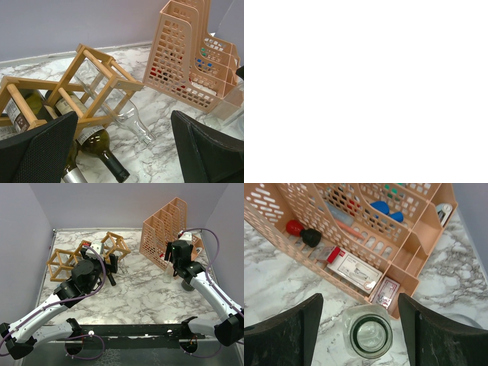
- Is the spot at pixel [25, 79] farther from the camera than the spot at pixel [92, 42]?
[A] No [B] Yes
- A
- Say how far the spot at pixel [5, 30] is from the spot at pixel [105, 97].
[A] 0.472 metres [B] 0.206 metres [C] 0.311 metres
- A
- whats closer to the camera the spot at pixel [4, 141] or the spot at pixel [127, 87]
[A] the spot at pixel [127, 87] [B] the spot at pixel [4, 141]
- B
